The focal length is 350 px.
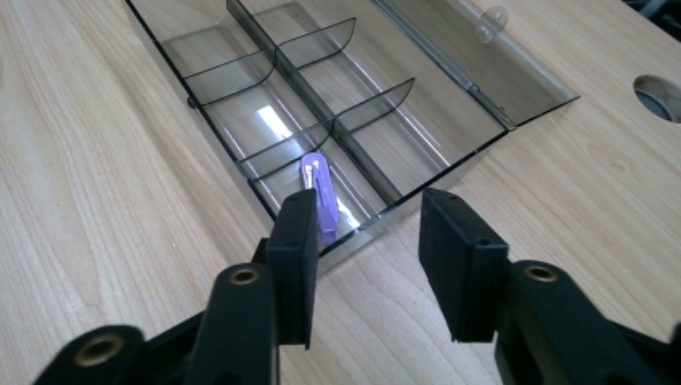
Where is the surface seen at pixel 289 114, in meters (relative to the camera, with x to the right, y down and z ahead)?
(-0.030, -0.047, 0.210)

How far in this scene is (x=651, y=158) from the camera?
0.243 metres

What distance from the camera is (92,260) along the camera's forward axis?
0.521ft

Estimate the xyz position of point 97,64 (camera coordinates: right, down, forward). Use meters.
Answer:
(-0.146, -0.076, 0.208)

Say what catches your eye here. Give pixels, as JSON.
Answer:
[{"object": "purple clip", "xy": [318, 193]}]

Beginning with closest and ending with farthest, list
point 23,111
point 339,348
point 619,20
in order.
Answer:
point 339,348 → point 23,111 → point 619,20

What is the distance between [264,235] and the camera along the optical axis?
0.176 m

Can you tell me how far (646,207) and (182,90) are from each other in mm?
283

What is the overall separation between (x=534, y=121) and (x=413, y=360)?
0.598 feet

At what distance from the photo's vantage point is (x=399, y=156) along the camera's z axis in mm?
208

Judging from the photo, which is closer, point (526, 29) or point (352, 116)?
point (352, 116)

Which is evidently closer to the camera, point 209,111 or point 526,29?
point 209,111

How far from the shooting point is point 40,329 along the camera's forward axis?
0.473 ft

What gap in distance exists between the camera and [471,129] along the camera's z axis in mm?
226

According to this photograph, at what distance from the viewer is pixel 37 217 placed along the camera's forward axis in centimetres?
16.4

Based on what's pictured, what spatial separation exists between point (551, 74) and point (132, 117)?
29.2cm

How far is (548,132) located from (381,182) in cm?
13.3

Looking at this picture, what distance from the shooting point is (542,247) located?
198 millimetres
